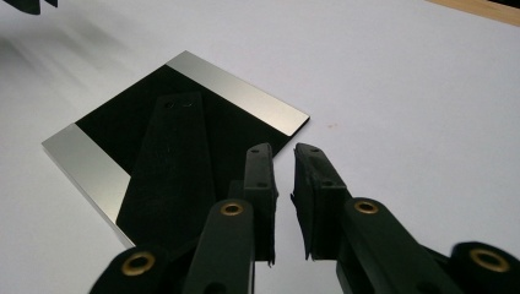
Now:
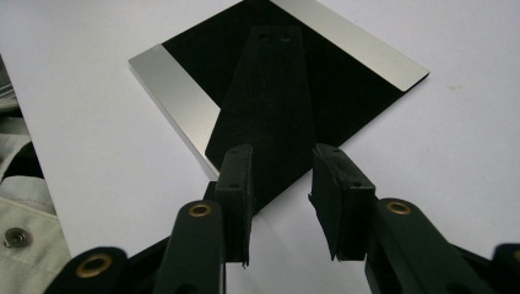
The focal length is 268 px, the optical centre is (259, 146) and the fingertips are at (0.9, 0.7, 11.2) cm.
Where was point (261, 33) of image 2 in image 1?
[166, 102]
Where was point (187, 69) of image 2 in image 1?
[99, 143]
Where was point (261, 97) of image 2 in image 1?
[167, 161]
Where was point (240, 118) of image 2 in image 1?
[148, 183]
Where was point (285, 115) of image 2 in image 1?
[188, 175]
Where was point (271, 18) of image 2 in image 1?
[177, 86]
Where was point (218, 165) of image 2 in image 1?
[129, 233]
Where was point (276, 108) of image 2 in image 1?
[180, 169]
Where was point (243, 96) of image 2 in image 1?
[150, 162]
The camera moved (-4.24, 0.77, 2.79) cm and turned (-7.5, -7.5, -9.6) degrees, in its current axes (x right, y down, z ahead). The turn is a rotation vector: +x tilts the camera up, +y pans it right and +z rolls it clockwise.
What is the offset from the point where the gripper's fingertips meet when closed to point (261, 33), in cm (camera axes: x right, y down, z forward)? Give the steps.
In image 1: (166, 102)
Lens distortion: small
Without the rotation = (166, 102) rotated by (7.5, 7.5, 9.6) degrees = (213, 55)
Shift in x = 213 - 261 = -48 px
Pixels from centre = 213 - 259 = -46 px
Depth = (focal length * move right - pixels from centre * move ahead) / shift = (268 * (-4.24) - (-46) * 2.79) / (-48) = (-1136.32 - (-128.34)) / (-48) = -1007.98 / (-48) = 21.0 cm
Right of the camera = (x - centre x) * depth / focal length = (261 - 259) * 21.0 / 268 = 0.2 cm
Down from the camera = (y - centre y) * depth / focal length = (33 - 146) * 21.0 / 268 = -8.9 cm
Offset = (right, down, depth) - fingertips = (0.2, -8.9, 21.0) - (0.9, 0.7, 11.2) = (-0.7, -9.6, 9.8) cm
Between the fingers? no
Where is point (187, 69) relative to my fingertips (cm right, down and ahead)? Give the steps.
In image 1: (99, 143)
Lens distortion: small
Without the rotation = (99, 143) rotated by (7.5, 7.5, 9.6) degrees = (147, 86)
Shift in x = 147 - 187 = -40 px
Pixels from centre = 147 - 259 = -112 px
Depth = (focal length * move right - pixels from centre * move ahead) / shift = (268 * (-4.24) - (-112) * 2.79) / (-40) = (-1136.32 - (-312.48)) / (-40) = -823.84 / (-40) = 20.6 cm
Right of the camera = (x - centre x) * depth / focal length = (187 - 259) * 20.6 / 268 = -5.5 cm
Down from the camera = (y - centre y) * depth / focal length = (69 - 146) * 20.6 / 268 = -5.9 cm
Offset = (right, down, depth) - fingertips = (-5.5, -5.9, 20.6) - (0.9, 0.7, 11.2) = (-6.4, -6.6, 9.4) cm
Between the fingers? no
